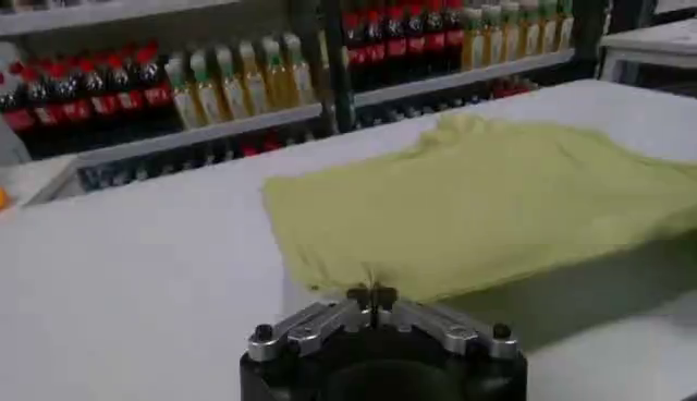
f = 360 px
**Question:** What's the distance from my viewpoint to point (133, 102)?
**Answer:** 40.7 inches

**Question:** Estimate depth: point (23, 60).
**Answer:** 45.8 inches

**Question:** How far off is point (36, 202) from whoever took this picture?
**Answer:** 25.4 inches

**Question:** Seen from the camera, which is farther off, point (50, 39) or point (658, 280)?
**Answer:** point (50, 39)

**Question:** For this image, determine the depth of point (198, 94).
**Answer:** 42.6 inches

**Question:** Let me check the distance from point (23, 60) to point (323, 79).
**Answer:** 39.0 inches

